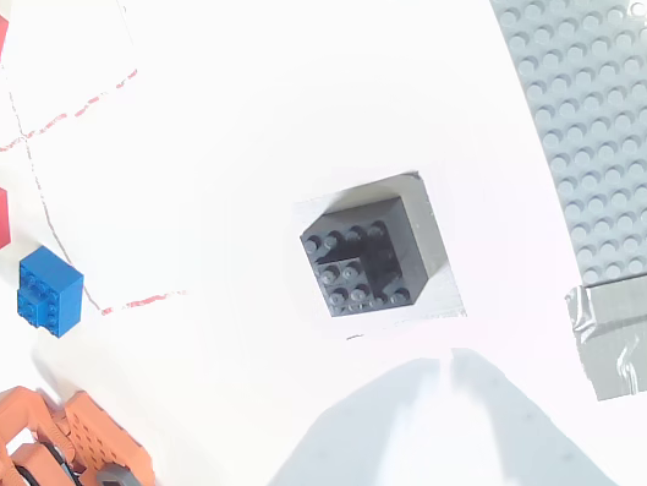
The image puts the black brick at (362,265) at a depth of 0.21 m.
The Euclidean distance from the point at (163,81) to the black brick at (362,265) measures 0.11 m.
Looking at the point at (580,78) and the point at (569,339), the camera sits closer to the point at (580,78).
